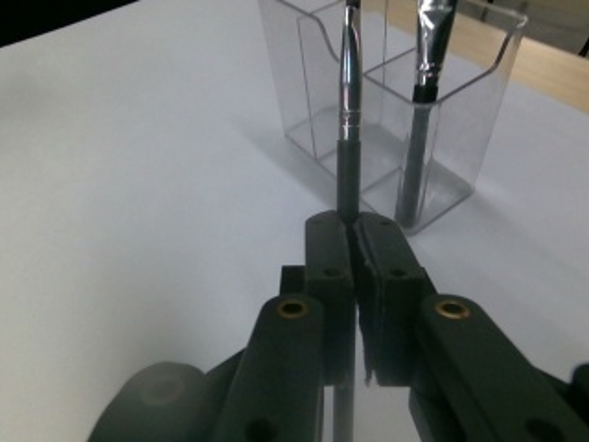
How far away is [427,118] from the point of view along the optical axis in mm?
157

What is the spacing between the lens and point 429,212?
0.698ft

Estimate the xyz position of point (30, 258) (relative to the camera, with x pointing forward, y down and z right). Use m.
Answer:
(0.245, 0.023, -0.157)

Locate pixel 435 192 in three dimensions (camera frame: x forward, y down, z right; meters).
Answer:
(0.201, -0.015, 0.072)

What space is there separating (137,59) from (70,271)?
9.67 inches

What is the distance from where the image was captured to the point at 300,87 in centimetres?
22.7

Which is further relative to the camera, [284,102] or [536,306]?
[284,102]

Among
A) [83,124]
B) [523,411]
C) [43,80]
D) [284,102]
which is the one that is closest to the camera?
[523,411]

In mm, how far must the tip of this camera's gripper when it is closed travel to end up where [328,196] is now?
135

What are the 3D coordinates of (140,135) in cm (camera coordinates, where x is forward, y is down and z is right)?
(31.2, -6.6, -11.7)

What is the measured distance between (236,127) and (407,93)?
14.3 centimetres

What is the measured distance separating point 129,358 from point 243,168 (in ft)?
0.441

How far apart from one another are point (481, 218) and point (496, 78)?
0.081 metres

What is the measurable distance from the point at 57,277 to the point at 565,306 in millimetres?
266

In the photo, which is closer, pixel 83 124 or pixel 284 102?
pixel 284 102

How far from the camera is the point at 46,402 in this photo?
0.187 meters

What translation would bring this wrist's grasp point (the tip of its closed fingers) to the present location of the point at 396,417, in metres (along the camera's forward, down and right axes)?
(0.049, 0.074, 0.028)

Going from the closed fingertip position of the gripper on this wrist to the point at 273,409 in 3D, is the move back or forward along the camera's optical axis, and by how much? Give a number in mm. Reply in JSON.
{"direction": "back", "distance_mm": 64}

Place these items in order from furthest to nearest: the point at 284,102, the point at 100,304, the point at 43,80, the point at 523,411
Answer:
the point at 43,80 → the point at 284,102 → the point at 100,304 → the point at 523,411

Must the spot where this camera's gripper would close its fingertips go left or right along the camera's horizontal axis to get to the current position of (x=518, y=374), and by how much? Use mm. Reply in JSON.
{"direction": "right", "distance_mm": 16}

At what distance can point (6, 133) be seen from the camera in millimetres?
339

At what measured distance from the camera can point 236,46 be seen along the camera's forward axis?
38.5 centimetres

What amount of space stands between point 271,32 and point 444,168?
12.3cm

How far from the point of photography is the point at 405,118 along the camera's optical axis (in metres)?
0.162

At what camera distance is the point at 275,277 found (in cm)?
21.3

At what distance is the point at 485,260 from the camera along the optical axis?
0.201 metres
